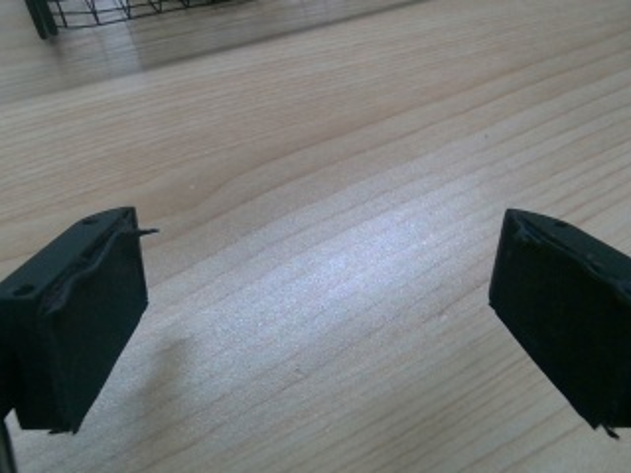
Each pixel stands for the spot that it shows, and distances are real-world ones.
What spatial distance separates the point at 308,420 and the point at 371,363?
25 mm

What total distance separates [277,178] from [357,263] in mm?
42

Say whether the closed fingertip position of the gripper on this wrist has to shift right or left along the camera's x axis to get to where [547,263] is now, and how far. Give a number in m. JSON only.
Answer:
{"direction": "right", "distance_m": 0.035}

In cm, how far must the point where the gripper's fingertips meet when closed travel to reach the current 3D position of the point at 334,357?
3.2

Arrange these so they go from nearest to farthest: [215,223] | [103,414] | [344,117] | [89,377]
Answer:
[89,377]
[103,414]
[215,223]
[344,117]

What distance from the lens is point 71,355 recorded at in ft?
0.203

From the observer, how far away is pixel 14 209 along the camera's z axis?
13.2cm

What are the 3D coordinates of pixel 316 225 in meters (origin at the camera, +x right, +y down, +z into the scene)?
(0.000, -0.004, 0.147)

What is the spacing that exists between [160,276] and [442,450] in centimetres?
9.5

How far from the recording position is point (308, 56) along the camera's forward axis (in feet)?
0.623

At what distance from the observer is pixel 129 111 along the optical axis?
0.522 ft

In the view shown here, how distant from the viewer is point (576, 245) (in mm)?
71

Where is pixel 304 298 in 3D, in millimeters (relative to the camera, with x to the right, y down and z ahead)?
(-4, 19, 133)

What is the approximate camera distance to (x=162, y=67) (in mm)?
173

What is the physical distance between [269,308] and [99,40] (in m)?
0.139

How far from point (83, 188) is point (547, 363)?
0.460ft

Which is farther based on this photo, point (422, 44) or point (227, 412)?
point (422, 44)

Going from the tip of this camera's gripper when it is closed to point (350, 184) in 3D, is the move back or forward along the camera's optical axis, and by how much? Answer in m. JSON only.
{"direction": "forward", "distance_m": 0.045}

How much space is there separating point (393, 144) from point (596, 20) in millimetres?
161

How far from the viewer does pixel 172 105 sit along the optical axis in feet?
0.538

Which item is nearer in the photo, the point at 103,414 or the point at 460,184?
the point at 103,414

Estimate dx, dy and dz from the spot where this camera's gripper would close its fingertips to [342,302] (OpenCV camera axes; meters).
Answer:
(0.004, 0.014, 0.021)

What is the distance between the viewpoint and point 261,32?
7.62 inches

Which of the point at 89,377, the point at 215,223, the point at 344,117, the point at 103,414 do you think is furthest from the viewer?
the point at 344,117

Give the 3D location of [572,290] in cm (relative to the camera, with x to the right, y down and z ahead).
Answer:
(4.0, 0.8, 6.9)

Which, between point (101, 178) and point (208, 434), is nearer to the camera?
point (208, 434)

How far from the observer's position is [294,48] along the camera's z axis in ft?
0.627
